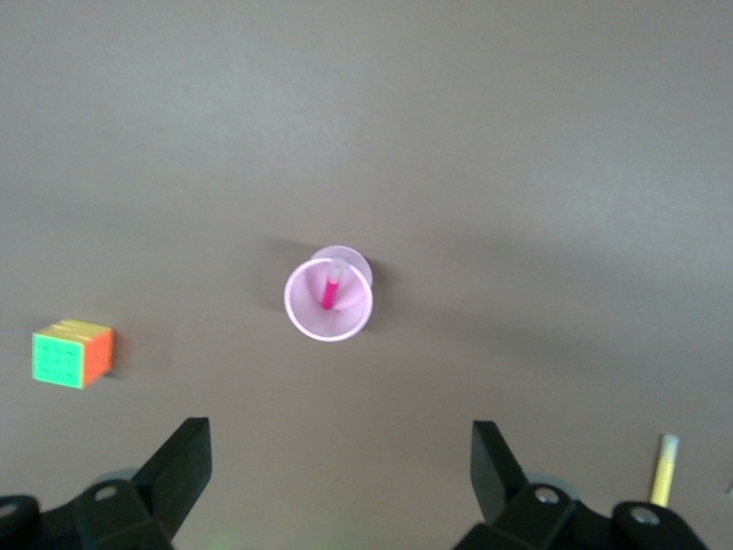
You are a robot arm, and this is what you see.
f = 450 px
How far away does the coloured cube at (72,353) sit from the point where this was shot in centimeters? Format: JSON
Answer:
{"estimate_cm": 52.3}
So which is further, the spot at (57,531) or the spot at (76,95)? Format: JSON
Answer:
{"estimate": "spot at (76,95)"}
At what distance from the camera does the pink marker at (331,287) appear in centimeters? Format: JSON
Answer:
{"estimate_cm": 48.0}
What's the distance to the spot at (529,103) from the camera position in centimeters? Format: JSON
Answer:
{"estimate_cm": 49.8}
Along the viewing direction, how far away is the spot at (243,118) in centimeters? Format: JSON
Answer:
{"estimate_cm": 51.2}
